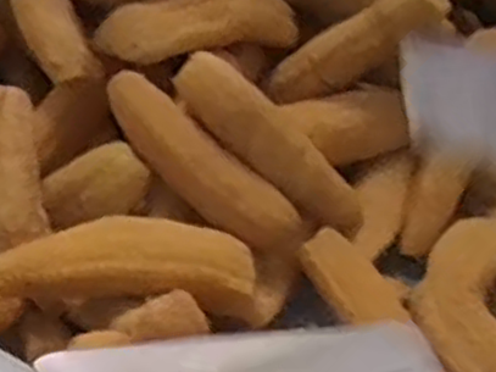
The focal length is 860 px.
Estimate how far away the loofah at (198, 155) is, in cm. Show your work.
Opposite edges: (106, 87), (289, 244)
Physical size: about 24.7 cm
Size in pixels = sqrt((289 - 106)^2 + (244 - 87)^2) = 241 px
Depth = focal length * physical size / size in pixels = 860 * 24.7 / 241 = 88.1 cm
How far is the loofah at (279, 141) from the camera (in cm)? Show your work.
Opposite edges: (182, 65), (361, 223)
Physical size: about 24.9 cm
Size in pixels = sqrt((361 - 182)^2 + (223 - 65)^2) = 239 px
Depth = focal length * physical size / size in pixels = 860 * 24.9 / 239 = 89.6 cm
